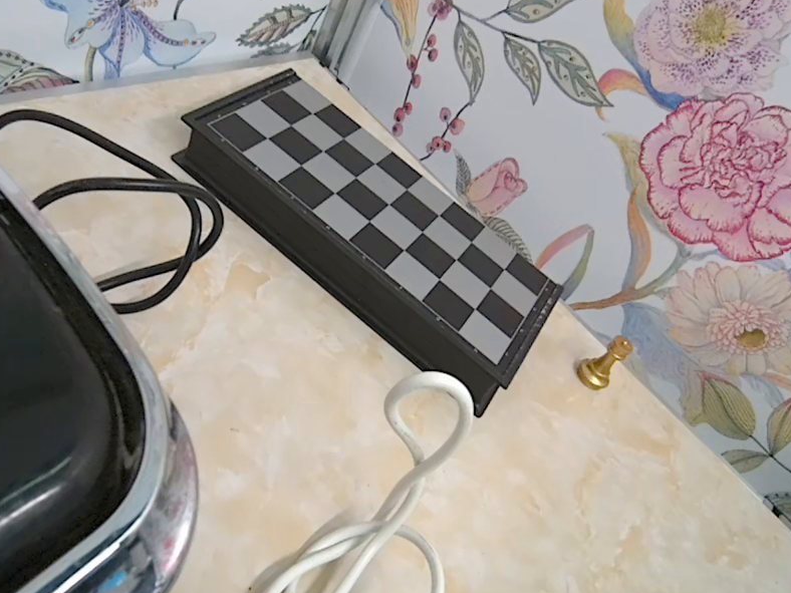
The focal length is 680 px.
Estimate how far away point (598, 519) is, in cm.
50.4
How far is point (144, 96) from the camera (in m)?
0.589
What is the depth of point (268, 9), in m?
0.701
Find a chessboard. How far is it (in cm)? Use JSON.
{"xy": [400, 251], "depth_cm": 53.5}
